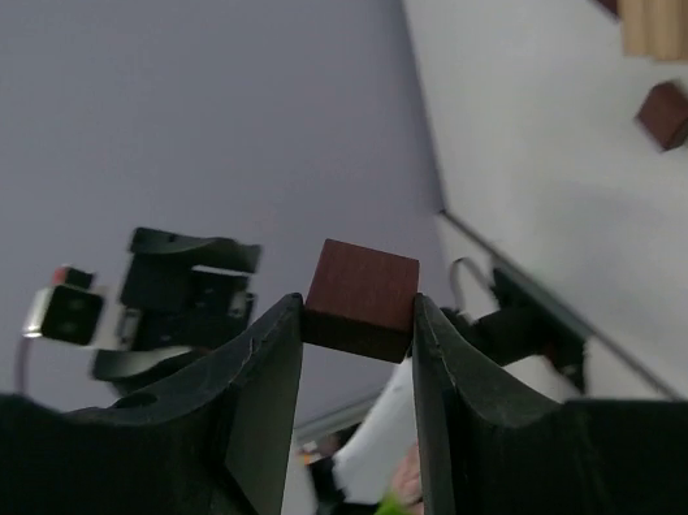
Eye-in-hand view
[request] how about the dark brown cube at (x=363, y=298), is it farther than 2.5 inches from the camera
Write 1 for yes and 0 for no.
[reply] 1
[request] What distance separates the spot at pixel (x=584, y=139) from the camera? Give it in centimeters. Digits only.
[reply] 38.4
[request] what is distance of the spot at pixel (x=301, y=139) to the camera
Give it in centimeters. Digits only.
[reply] 76.0
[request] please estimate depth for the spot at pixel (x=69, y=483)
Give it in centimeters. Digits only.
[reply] 4.5
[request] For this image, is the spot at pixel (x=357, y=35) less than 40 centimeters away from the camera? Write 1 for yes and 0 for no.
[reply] 0
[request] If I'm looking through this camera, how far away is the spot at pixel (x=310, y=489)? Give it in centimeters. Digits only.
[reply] 63.8
